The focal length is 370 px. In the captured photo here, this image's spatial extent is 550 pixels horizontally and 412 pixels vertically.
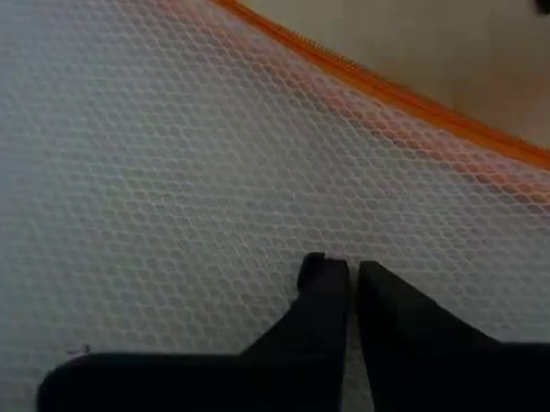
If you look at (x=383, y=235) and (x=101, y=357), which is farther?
(x=383, y=235)

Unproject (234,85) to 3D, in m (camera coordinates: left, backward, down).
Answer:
(0.012, -0.113, -0.036)

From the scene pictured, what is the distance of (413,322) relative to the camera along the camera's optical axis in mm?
63

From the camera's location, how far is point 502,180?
10.0 centimetres

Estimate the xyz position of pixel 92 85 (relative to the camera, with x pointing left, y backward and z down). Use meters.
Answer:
(0.053, -0.114, -0.035)

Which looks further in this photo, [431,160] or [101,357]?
[431,160]

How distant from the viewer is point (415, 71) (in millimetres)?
113

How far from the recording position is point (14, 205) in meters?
0.108

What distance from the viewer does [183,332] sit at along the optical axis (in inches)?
3.82

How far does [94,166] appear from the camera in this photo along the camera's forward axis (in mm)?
108

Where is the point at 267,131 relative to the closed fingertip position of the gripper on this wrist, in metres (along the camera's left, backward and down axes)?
(0.022, -0.001, -0.042)

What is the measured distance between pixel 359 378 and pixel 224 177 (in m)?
0.064

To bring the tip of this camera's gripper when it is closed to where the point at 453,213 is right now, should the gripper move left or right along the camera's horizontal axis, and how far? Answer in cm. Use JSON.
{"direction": "right", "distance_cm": 3.0}

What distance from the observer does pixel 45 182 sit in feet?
0.356

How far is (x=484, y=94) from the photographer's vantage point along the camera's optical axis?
0.109 metres

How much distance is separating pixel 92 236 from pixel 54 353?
3.1cm

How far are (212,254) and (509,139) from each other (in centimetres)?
9.1

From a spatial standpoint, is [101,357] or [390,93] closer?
[101,357]

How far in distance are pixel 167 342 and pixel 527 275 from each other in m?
0.097

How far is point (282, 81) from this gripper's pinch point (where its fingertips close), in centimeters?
6.0

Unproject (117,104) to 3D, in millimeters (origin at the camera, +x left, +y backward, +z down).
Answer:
(45, -112, -29)

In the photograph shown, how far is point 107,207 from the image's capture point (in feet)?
0.346

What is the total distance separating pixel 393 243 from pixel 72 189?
0.090 metres

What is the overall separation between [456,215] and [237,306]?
0.213 feet
